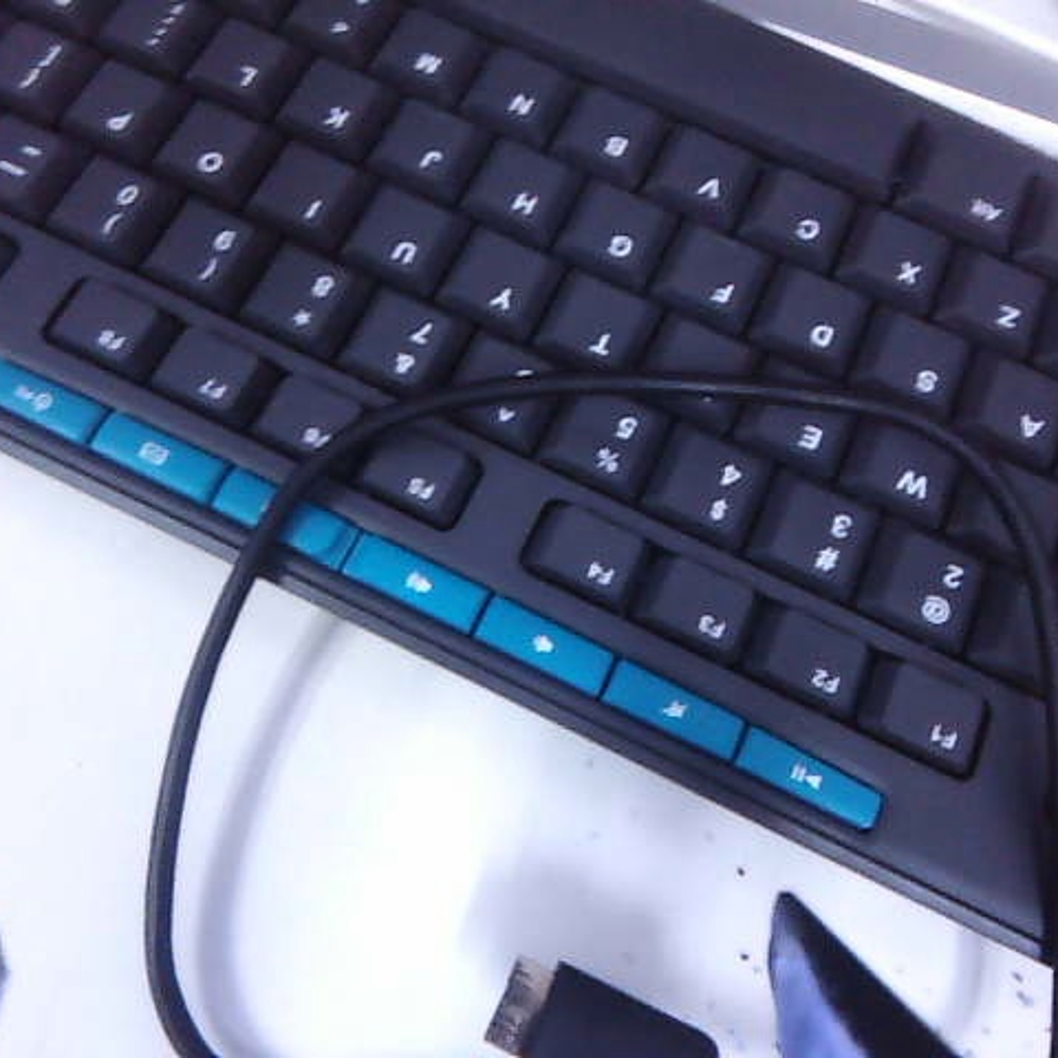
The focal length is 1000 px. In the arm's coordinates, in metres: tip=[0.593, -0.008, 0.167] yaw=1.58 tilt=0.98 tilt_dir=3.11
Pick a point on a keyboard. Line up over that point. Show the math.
Keyboard: at (424, 243)
Where the gripper would land: (397, 942)
Offset right in the image ≈ -0.001 m
Offset up in the image ≈ 0.113 m
Image right, in the arm's axes = (cos(yaw), sin(yaw)) = (cos(1.58), sin(1.58)) = (-0.009, 1.000)
Image up, in the arm's axes = (-sin(yaw), cos(yaw)) = (-1.000, -0.009)
Move = offset right * image right + offset up * image up = -0.001 * (-0.009, 1.000) + 0.113 * (-1.000, -0.009) = (-0.113, -0.002) m
New position = tip + move = (0.593, -0.008) + (-0.113, -0.002) = (0.480, -0.010) m
Length of the move = sqrt((-0.113)^2 + (-0.002)^2) = 0.113 m
Lined up to begin with (within 0.02 m)? 0.113 >= 0.02, so no
